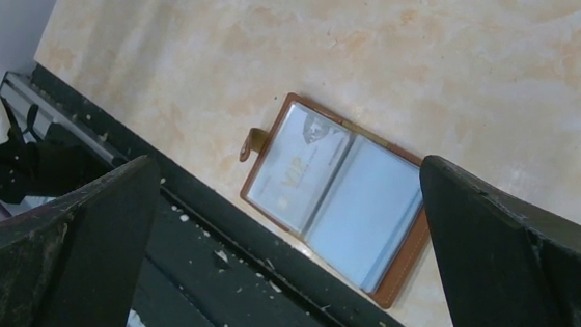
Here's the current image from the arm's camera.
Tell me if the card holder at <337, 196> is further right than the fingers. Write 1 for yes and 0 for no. 1
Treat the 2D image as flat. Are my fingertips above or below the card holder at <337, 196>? above
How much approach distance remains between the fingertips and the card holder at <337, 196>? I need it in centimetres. about 9 centimetres
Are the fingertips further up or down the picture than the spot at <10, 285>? up
